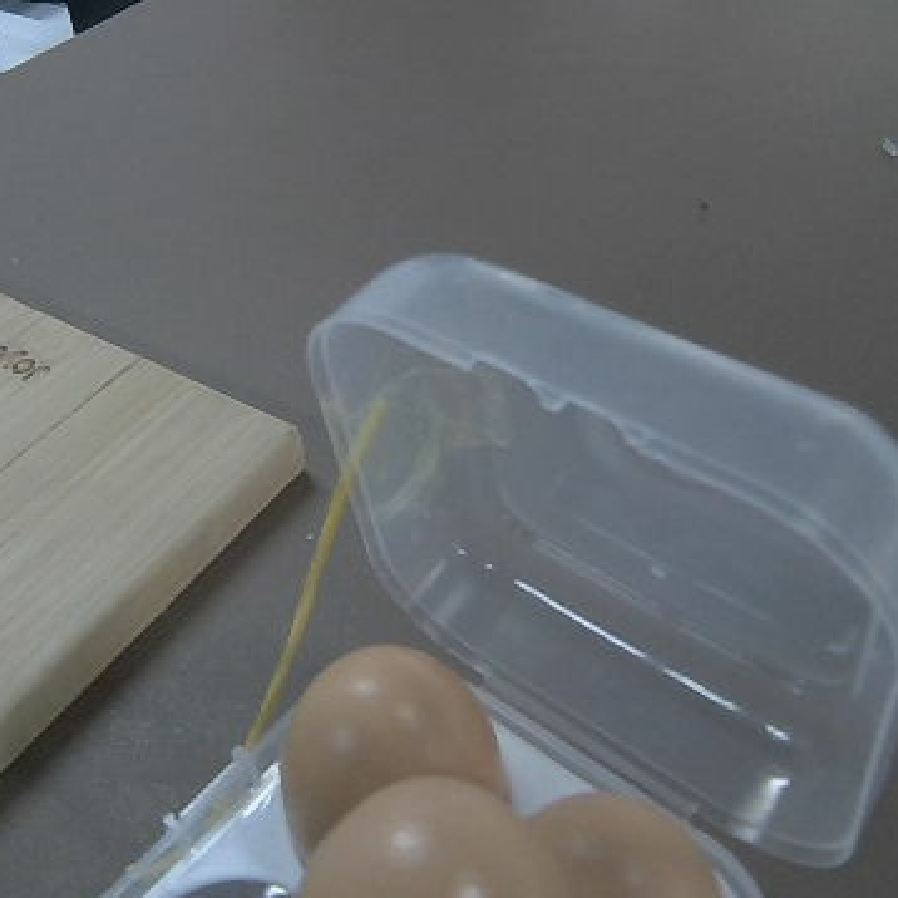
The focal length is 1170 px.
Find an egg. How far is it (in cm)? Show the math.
Pixel: (387, 716)
Edge pixels: (281, 769), (480, 707)
Size in pixels = √((480 − 281)² + (769 − 707)²) = 208 px
Actual size ≈ 3.9 cm
Depth = focal length × actual size / size in pixels = 1170 × 3.9 / 208 = 21.9 cm
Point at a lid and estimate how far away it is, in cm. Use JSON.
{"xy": [678, 553], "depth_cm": 21.7}
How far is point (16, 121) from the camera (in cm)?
53.9
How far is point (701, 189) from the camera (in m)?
0.445
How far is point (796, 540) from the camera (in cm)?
13.8
